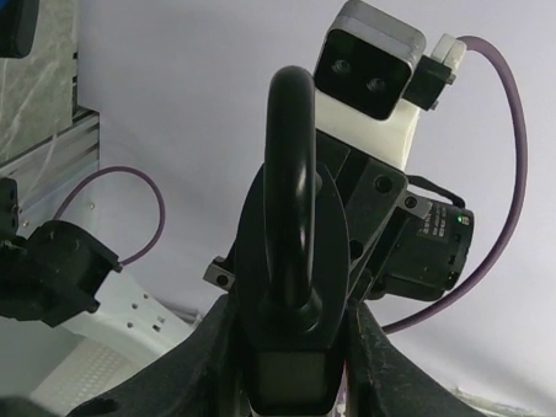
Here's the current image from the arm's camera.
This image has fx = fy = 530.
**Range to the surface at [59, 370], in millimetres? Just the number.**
807

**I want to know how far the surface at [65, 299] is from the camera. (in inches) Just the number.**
18.2

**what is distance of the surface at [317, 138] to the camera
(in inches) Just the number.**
9.5

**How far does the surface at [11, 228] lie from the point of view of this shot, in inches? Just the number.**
23.6

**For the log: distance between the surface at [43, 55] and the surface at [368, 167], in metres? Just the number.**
0.481

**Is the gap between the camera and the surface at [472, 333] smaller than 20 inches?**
no

